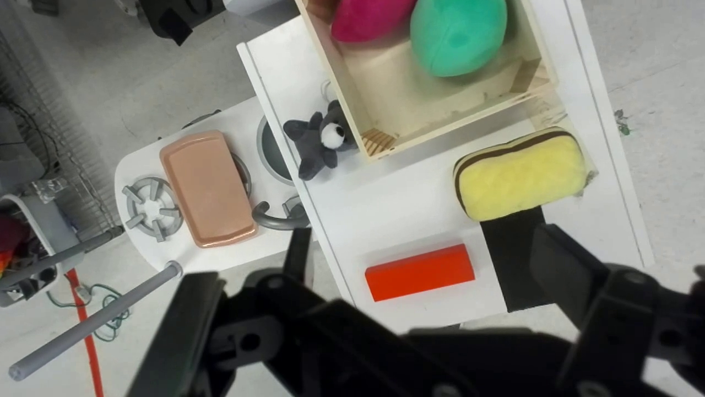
- camera range to the surface at (433, 258): 0.35 m.
- camera range to the plush toy @ (520, 173): 0.28 m.
- camera range to the box @ (407, 105): 0.33 m.
- camera range to the red block @ (421, 273): 0.35 m.
- camera range to the grey bear plush @ (322, 140): 0.32 m.
- camera range to the surface at (575, 247): 0.13 m.
- Euclidean the plush toy @ (520, 173)–the grey bear plush @ (322, 140): 0.15 m.
- depth to the surface at (302, 376): 0.10 m.
